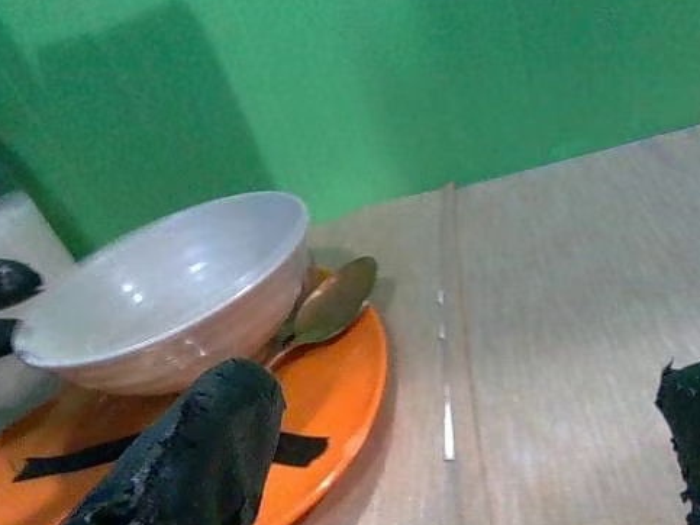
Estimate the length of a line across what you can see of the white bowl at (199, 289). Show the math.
True span ≈ 12.9 cm
Edges: (38, 367), (304, 239)
Span in the image = √((304 - 38)² + (367 - 239)²) = 295 px
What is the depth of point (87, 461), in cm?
29.9
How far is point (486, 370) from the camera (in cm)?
28.4
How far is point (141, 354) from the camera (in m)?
0.245
